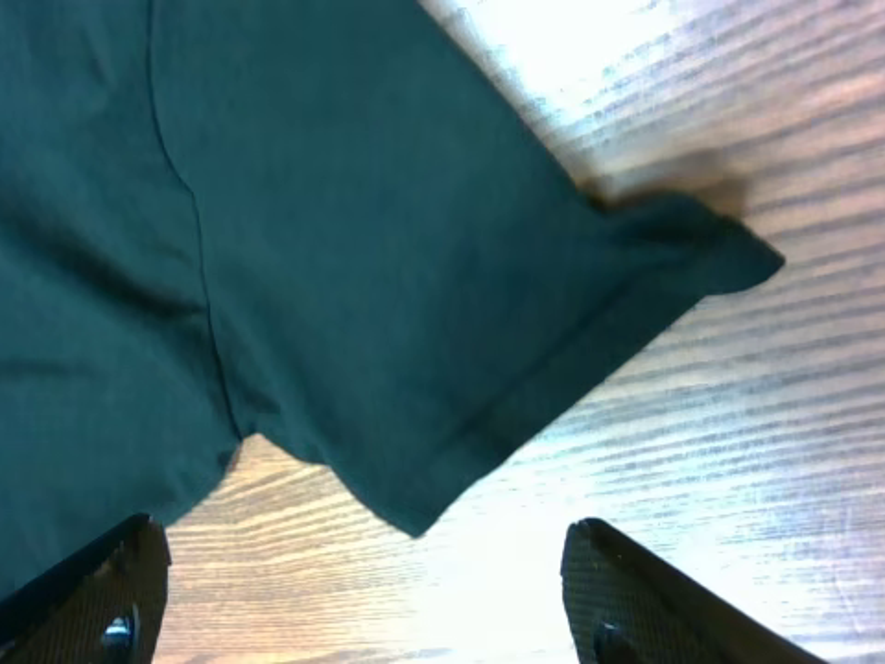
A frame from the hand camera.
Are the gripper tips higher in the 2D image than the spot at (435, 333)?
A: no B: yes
A

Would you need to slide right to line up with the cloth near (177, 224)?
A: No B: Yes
A

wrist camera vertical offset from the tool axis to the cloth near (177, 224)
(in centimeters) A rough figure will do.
2 cm up

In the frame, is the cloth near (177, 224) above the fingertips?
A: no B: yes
B

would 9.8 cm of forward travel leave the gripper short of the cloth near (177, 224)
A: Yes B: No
A

